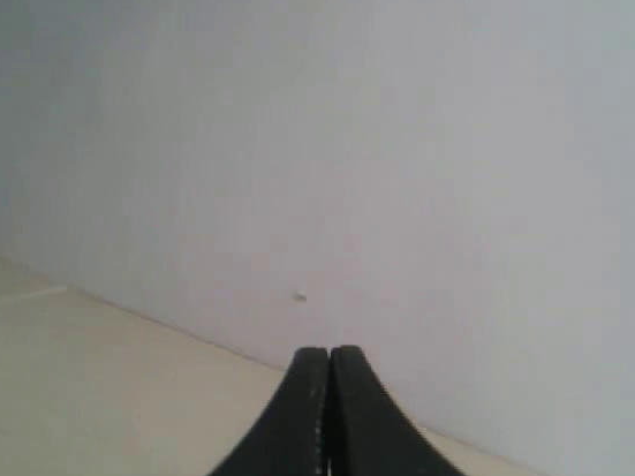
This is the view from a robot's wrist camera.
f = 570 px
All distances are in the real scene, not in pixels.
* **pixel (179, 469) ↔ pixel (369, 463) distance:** 57.6 centimeters
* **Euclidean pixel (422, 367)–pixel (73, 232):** 65.9 centimeters
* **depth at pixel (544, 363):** 64.9 centimeters
